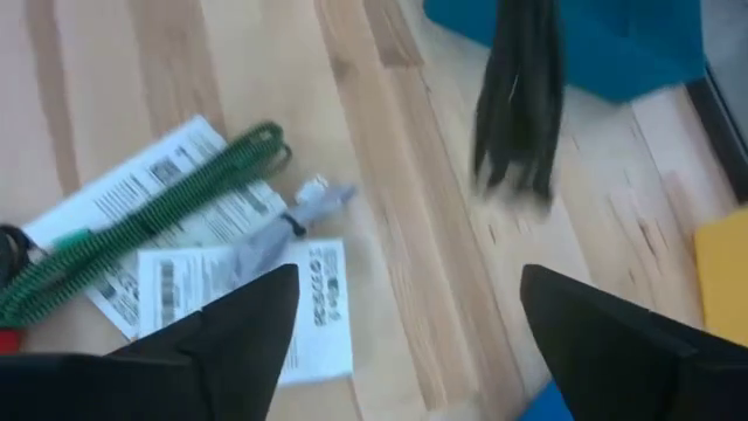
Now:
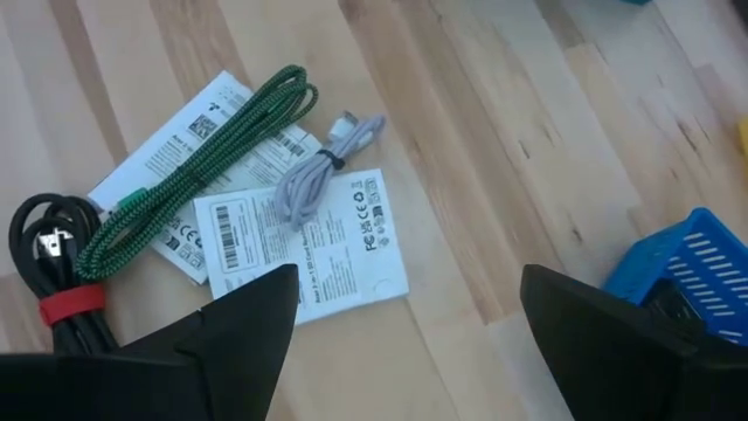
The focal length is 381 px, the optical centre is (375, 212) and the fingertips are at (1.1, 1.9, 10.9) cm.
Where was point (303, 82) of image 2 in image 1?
[277, 139]
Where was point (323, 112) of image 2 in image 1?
[293, 173]
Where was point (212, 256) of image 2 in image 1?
[147, 315]
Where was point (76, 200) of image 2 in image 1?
[8, 228]
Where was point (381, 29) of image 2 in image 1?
[368, 95]
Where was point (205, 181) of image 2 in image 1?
[155, 229]
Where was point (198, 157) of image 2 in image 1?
[154, 201]
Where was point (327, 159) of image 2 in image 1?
[289, 226]
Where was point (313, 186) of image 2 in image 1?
[272, 248]
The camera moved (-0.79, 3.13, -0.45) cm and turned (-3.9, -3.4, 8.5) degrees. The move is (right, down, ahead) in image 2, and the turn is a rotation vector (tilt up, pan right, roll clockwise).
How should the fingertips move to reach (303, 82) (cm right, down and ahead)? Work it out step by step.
In image 1: (277, 139)
Lens distortion: small
Corrected for the turn = (277, 139) rotated by (3.9, 3.4, -8.5) degrees = (288, 127)
Shift in y = 127 - 82 = 45 px
Pixels from centre = 127 - 212 = -85 px
Depth = (focal length * move down - pixels from centre * move ahead) / shift = (381 * 3.13 - (-85) * (-0.45)) / 45 = (1192.53 - 38.25) / 45 = 1154.28 / 45 = 25.7 cm
Right of the camera = (x - centre x) * depth / focal length = (303 - 375) * 25.7 / 381 = -4.9 cm
Down from the camera = (y - centre y) * depth / focal length = (82 - 212) * 25.7 / 381 = -8.8 cm
Offset = (right, down, depth) - fingertips = (-4.9, -8.8, 25.7) - (1.1, 1.9, 10.9) = (-6.0, -10.7, 14.8) cm
Between the fingers? no
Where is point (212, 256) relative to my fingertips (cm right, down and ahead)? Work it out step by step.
In image 1: (147, 315)
Lens distortion: small
Corrected for the turn = (147, 315) rotated by (3.9, 3.4, -8.5) degrees = (195, 314)
Shift in y = 314 - 256 = 58 px
Pixels from centre = 314 - 212 = 102 px
Depth = (focal length * move down - pixels from centre * move ahead) / shift = (381 * 3.13 - 102 * (-0.45)) / 58 = (1192.53 - (-45.9)) / 58 = 1238.43 / 58 = 21.4 cm
Right of the camera = (x - centre x) * depth / focal length = (212 - 375) * 21.4 / 381 = -9.2 cm
Down from the camera = (y - centre y) * depth / focal length = (256 - 212) * 21.4 / 381 = 2.5 cm
Offset = (right, down, depth) - fingertips = (-9.2, 2.5, 21.4) - (1.1, 1.9, 10.9) = (-10.3, 0.6, 10.5) cm
Between the fingers? no
